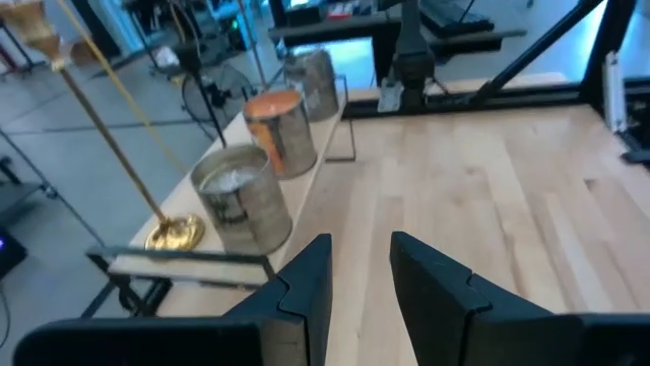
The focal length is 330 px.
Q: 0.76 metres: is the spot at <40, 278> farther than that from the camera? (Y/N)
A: Y.
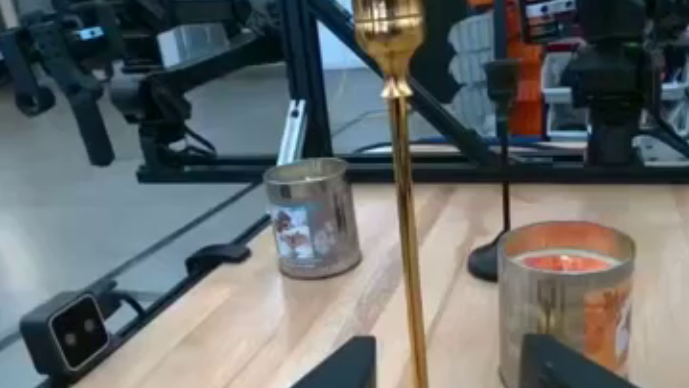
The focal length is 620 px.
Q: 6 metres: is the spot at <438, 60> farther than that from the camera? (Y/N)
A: N.
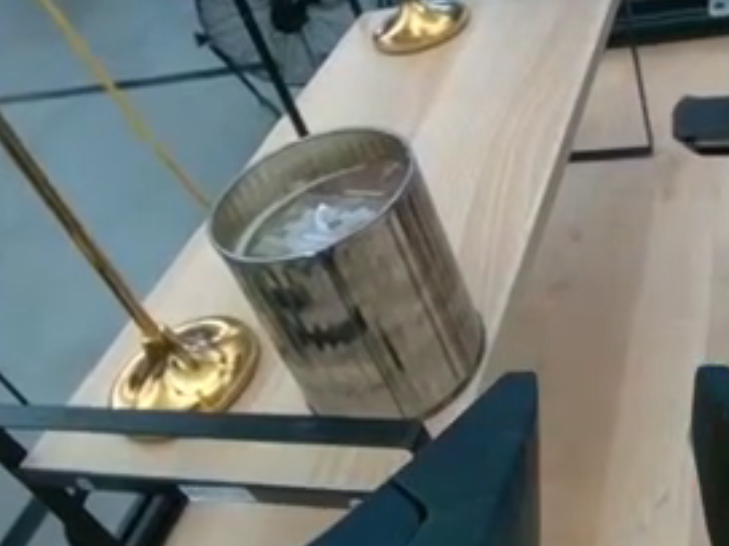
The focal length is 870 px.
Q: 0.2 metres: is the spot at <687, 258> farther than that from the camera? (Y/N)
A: Y.
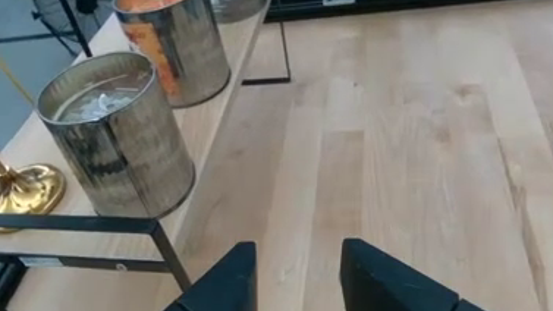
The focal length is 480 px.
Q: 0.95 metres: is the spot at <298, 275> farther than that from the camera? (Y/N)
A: N.
